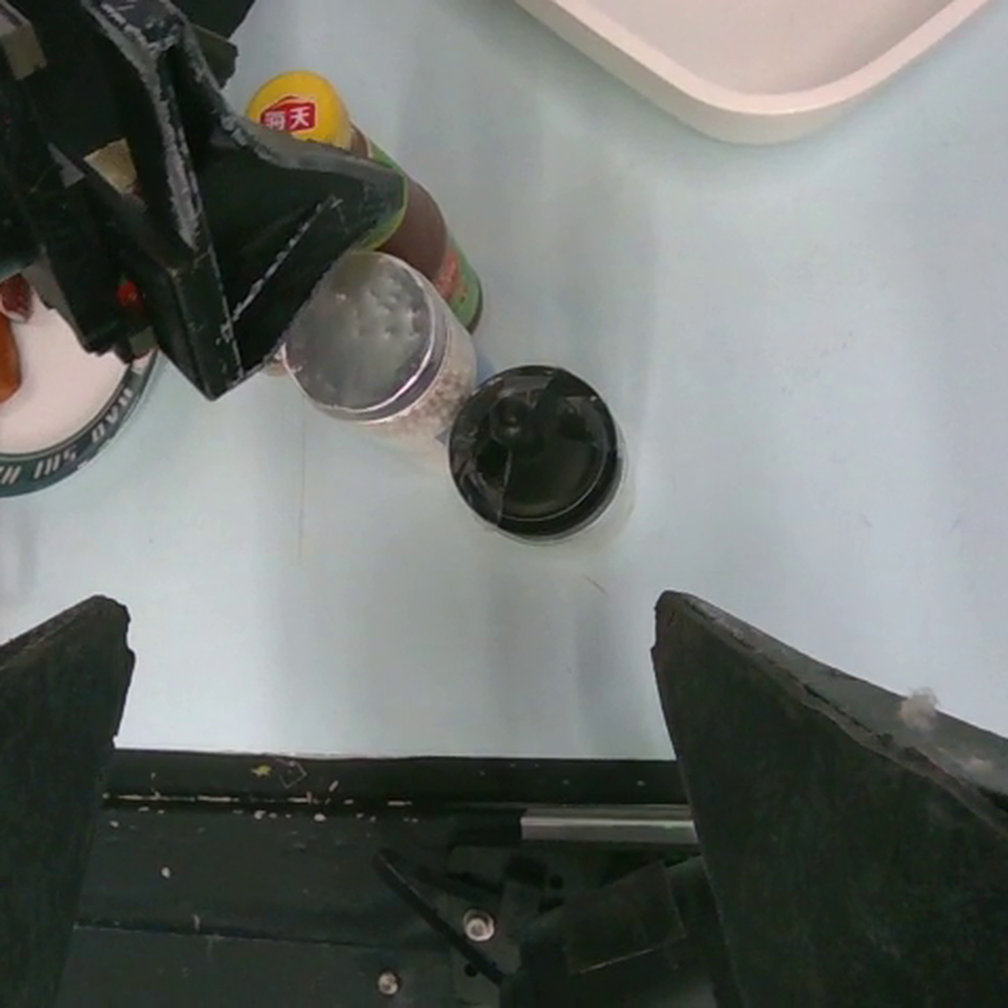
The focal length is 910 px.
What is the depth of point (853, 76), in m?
0.34
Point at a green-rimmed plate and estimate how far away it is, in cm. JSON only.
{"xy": [9, 450], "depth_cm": 51.3}
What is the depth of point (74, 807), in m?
0.12
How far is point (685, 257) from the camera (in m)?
0.42
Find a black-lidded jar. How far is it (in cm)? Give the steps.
Pixel: (536, 450)
Opposite edges: (507, 369), (564, 539)
Size in pixels = √((564 − 507)² + (539 − 369)²) = 179 px
True size ≈ 6.5 cm
Distance from the camera = focal length × true size / size in pixels = 910 × 6.5 / 179 = 33.0 cm
